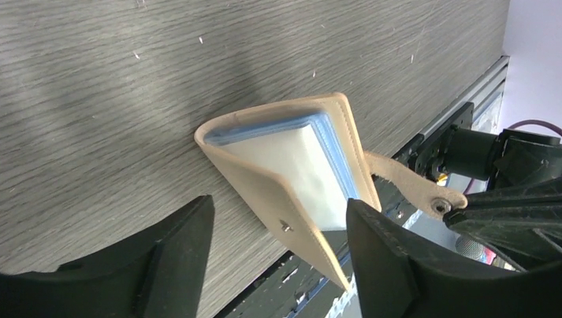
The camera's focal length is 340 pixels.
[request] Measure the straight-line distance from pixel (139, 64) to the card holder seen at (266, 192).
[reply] 0.084 m.
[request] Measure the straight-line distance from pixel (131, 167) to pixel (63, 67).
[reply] 0.052 m.
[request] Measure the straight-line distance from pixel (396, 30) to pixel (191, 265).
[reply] 0.283 m.
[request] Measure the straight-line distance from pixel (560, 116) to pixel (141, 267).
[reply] 0.765 m.
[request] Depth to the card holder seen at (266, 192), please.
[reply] 0.171 m.
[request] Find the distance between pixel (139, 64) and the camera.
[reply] 0.154 m.
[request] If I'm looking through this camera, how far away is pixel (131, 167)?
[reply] 0.163 m.
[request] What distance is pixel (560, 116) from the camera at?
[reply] 0.609 m.
